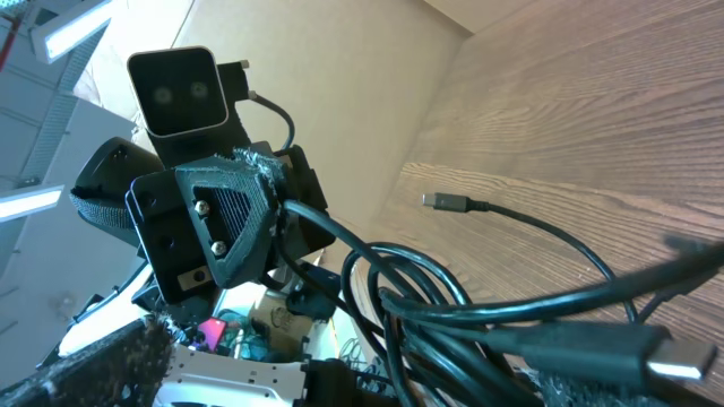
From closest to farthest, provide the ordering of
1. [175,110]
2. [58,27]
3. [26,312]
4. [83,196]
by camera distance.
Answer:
[175,110], [83,196], [58,27], [26,312]

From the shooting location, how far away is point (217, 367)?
46.0 centimetres

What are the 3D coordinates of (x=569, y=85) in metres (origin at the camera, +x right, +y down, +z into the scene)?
(0.299, -0.166, 0.517)

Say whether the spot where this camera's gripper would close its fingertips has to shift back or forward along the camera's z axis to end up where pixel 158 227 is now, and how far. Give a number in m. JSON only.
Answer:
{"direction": "forward", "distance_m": 0.091}

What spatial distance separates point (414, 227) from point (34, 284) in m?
3.855

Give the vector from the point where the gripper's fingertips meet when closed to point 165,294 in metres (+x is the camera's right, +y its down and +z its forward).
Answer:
(-0.099, 0.013, 0.093)

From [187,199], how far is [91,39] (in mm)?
3568

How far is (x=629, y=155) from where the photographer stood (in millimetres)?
380

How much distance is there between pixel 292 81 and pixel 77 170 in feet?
9.900

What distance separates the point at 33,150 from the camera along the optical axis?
284.3 cm

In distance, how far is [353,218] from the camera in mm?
1061

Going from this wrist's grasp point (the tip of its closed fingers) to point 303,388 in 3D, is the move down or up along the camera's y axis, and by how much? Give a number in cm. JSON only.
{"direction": "down", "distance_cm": 20.2}

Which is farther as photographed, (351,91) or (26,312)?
(26,312)

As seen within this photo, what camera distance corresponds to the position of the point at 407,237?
2.604ft

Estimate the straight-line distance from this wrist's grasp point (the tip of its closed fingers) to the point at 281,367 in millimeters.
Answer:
437

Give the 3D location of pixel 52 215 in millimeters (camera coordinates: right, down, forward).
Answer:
(-2614, 114, 3105)

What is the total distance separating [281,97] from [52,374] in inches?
38.33

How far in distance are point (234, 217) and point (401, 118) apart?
92.2 centimetres

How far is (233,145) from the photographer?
21.1 centimetres

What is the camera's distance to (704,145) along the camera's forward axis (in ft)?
1.040

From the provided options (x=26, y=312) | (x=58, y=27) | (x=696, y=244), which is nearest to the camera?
(x=696, y=244)

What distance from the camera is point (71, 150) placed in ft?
9.931

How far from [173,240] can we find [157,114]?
2.56 inches

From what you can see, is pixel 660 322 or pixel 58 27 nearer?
pixel 660 322

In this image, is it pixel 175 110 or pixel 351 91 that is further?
pixel 351 91

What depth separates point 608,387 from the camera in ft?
0.225

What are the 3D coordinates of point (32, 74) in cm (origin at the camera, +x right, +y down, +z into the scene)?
(-245.4, -96.2, 273.7)
